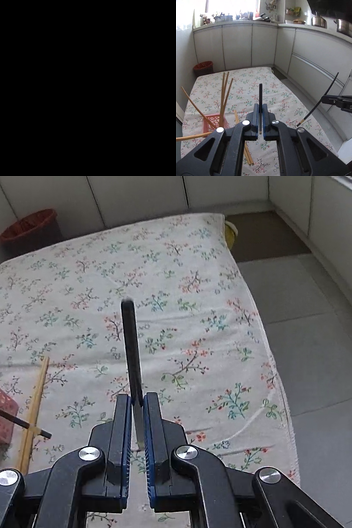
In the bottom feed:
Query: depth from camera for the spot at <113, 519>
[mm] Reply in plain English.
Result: From the lens, the spot at <113, 519> is about 243 mm away.
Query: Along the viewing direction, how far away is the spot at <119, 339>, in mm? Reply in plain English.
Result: The camera is separated from the spot at <119, 339> by 398 mm.
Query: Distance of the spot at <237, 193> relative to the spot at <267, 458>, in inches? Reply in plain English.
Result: The vector from the spot at <267, 458> to the spot at <237, 193> has a length of 46 in.
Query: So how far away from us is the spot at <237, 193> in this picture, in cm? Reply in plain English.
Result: Along the camera's viewing axis, the spot at <237, 193> is 105 cm out.
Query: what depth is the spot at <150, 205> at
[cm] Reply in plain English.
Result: The camera is separated from the spot at <150, 205> by 106 cm.
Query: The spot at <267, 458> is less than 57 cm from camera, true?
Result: yes
